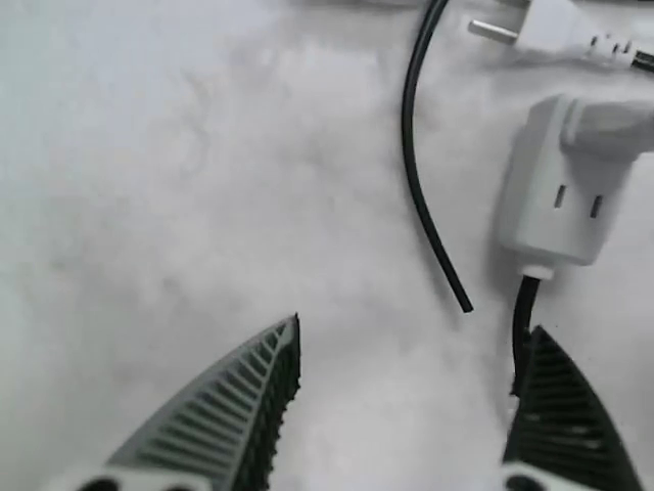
Depth reading at the white socket seen at (556, 188)? Answer in a sentence.
Answer: The z-distance from the camera to the white socket seen at (556, 188) is 138mm.
The spot at pixel (47, 436) or the spot at pixel (427, 98), which one's closer? Answer in a sentence.
Answer: Between the spot at pixel (427, 98) and the spot at pixel (47, 436), the lens is nearest to the spot at pixel (427, 98).
Camera-to-plug seen at (542, 26) range? Answer in a sentence.
Answer: The distance between the camera and the plug seen at (542, 26) comes out to 144mm.
